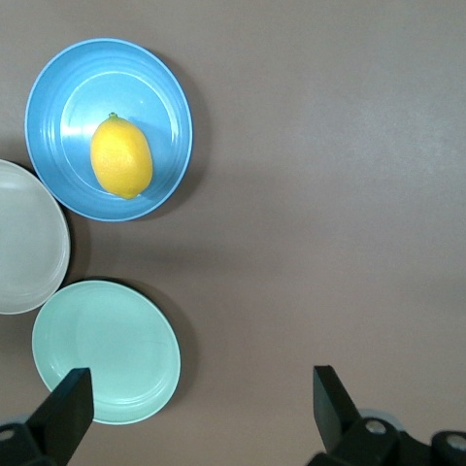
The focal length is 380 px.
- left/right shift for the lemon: left 95 mm
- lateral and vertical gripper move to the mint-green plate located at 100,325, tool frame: left 151 mm; down 94 mm
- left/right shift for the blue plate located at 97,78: left 135 mm
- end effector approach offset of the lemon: 231 mm
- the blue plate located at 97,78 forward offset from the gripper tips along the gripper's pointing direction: 287 mm
